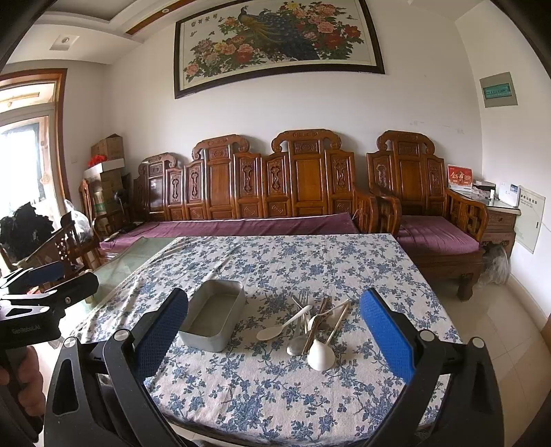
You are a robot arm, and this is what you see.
The surface at (198,137) is how far from the camera (m)? Answer: 1.64 m
Camera-to-empty grey metal tray seen at (213,318) range (m)? Answer: 0.50 m
what is distance between the empty grey metal tray seen at (213,318) and the surface at (178,173)
Report lengths in m. Answer: 1.61 m
How far is the table seen at (282,410) located from the surface at (269,124) (m)? Answer: 1.69 m
